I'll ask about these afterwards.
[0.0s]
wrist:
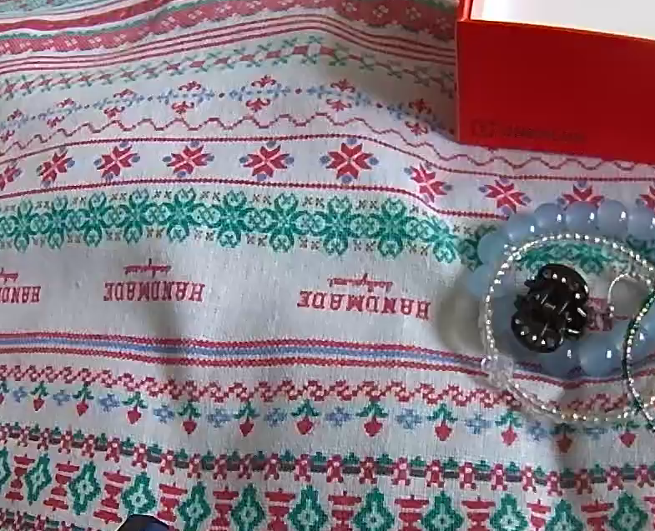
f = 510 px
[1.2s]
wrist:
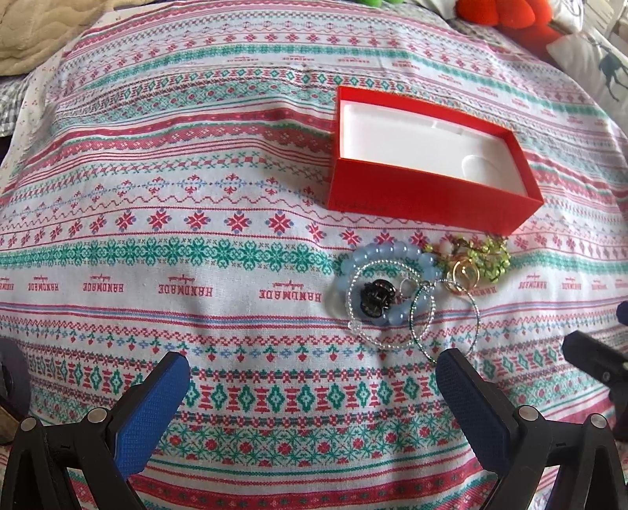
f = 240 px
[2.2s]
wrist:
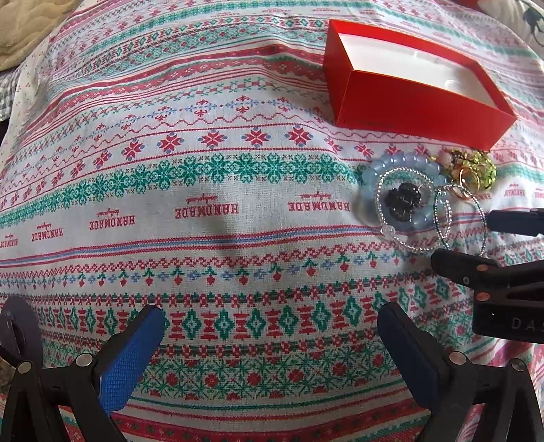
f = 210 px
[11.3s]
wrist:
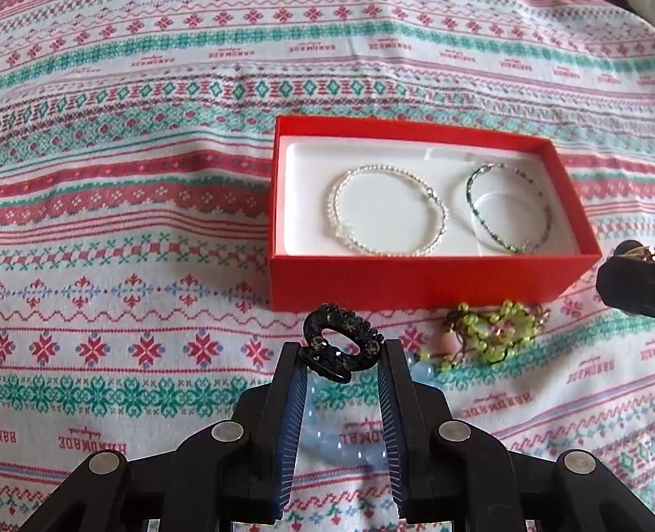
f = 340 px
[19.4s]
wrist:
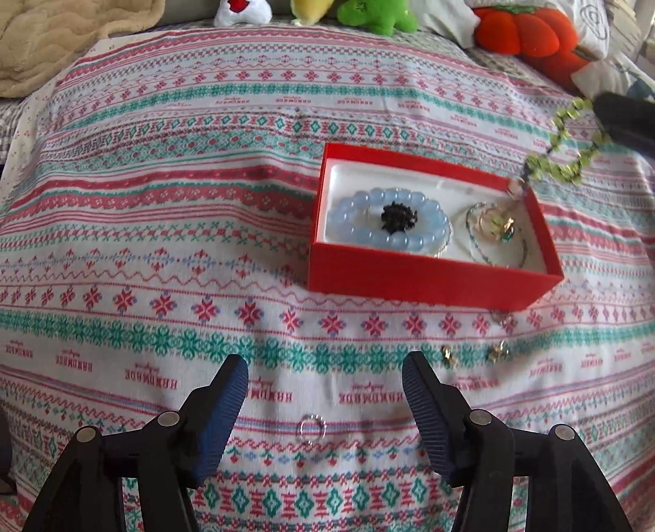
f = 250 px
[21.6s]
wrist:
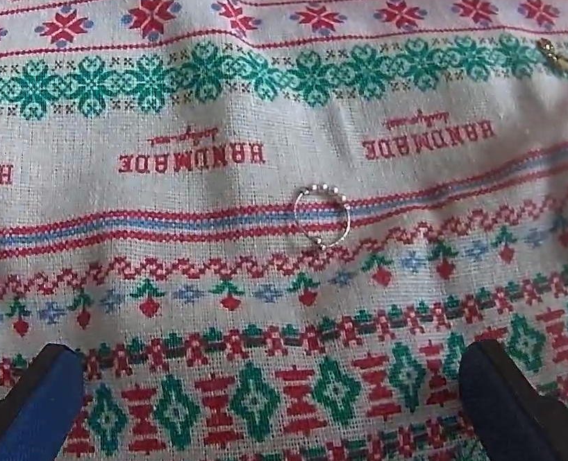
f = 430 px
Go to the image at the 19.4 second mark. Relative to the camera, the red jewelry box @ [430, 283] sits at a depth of 18.4 cm.
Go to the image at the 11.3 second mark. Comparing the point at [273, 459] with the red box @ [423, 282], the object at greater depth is the red box @ [423, 282].
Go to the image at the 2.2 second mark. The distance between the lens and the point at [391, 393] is 10.8 cm.
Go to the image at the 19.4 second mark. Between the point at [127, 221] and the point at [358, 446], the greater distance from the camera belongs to the point at [127, 221].
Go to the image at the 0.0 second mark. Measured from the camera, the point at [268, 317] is 19.0 cm away.
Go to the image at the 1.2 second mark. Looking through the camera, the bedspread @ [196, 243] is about 18.2 cm away.
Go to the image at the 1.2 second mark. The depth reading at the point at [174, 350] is 16.4 cm.
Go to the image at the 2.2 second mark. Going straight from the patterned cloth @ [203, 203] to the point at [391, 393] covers 16.1 cm.
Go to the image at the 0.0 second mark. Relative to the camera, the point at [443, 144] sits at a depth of 22.3 cm.
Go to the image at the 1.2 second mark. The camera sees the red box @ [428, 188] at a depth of 18.9 cm.
